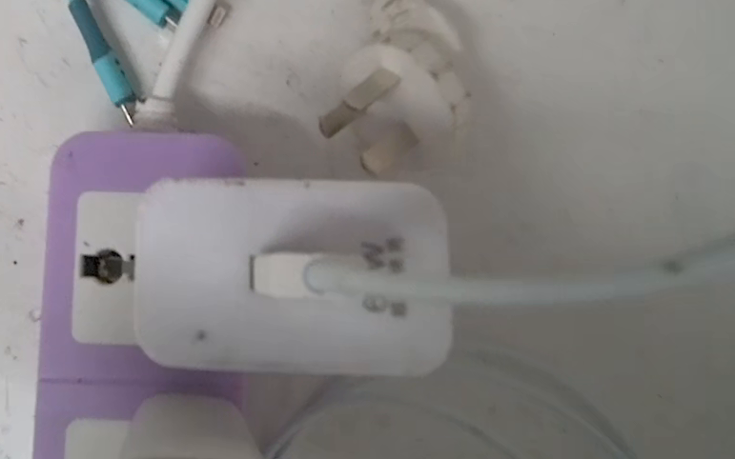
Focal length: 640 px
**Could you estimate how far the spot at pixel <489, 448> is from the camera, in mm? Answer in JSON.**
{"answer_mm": 198}

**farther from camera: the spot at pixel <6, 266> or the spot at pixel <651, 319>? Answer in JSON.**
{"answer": "spot at pixel <651, 319>"}

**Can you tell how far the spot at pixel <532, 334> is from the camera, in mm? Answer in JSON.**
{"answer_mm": 204}

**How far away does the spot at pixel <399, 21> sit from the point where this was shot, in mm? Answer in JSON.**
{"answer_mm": 185}

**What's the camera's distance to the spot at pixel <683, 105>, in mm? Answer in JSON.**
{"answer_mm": 223}

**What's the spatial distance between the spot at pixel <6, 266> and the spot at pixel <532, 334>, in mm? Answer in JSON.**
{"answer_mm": 147}

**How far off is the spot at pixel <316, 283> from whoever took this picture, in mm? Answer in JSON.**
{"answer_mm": 105}

